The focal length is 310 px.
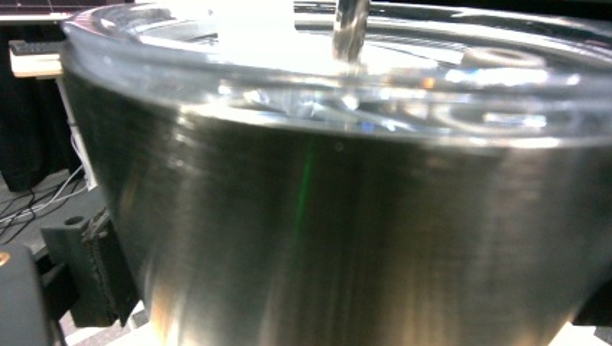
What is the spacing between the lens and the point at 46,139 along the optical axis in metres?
1.580

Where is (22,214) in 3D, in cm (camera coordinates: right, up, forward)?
(-131.6, -18.9, 144.1)

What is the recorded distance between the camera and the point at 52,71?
106.0 centimetres

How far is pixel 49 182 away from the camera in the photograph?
164.7 centimetres

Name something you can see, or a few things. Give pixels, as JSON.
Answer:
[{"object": "glass lid", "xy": [361, 65]}]

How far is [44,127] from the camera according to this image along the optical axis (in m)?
1.548

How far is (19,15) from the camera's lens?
1.225 metres

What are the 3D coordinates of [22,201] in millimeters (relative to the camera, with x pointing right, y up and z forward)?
(-1379, -135, 1510)

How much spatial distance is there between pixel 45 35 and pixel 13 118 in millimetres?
433

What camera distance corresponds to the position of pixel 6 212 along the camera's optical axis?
4.717 feet

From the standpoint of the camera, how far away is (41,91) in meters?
1.461

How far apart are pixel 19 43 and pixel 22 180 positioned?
702 millimetres

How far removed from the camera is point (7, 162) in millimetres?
1489

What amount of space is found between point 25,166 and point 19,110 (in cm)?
28.8
